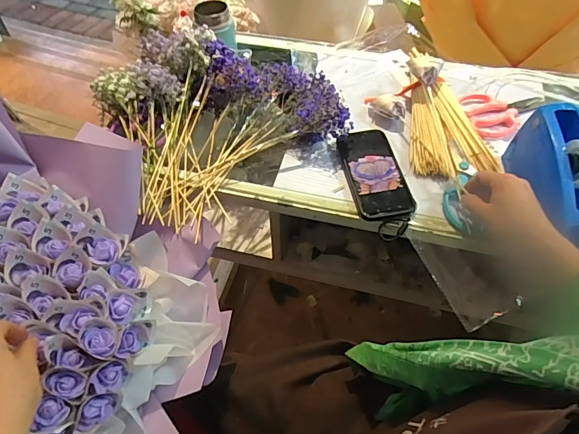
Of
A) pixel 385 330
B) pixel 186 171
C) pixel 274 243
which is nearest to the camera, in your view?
pixel 186 171

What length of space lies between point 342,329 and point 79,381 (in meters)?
0.95

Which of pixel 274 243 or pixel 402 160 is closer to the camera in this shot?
pixel 402 160

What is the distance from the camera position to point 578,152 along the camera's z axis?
489mm

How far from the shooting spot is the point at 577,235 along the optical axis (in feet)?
1.48

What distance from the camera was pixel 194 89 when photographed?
663mm

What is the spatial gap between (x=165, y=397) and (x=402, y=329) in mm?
928

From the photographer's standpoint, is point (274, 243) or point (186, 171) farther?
point (274, 243)

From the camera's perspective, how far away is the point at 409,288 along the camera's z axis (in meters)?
0.67

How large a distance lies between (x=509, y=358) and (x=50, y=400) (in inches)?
15.80

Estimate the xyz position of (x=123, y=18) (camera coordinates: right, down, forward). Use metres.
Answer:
(-0.477, -0.571, 1.165)

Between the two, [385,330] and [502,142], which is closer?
[502,142]

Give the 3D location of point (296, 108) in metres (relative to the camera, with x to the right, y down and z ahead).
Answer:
(0.011, -0.168, 0.624)

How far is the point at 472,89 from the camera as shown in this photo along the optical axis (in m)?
0.71

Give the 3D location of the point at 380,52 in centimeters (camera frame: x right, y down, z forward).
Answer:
(17.3, -31.2, 77.1)

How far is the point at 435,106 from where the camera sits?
0.63 meters

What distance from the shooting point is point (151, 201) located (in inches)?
21.68

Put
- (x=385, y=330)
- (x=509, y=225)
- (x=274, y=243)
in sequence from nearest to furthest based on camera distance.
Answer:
(x=509, y=225), (x=274, y=243), (x=385, y=330)

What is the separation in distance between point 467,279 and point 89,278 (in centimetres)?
54.3

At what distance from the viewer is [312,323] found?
1.26 meters

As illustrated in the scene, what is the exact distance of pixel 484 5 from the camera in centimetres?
81.2

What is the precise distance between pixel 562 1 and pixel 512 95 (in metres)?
0.22

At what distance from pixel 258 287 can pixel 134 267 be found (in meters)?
0.84
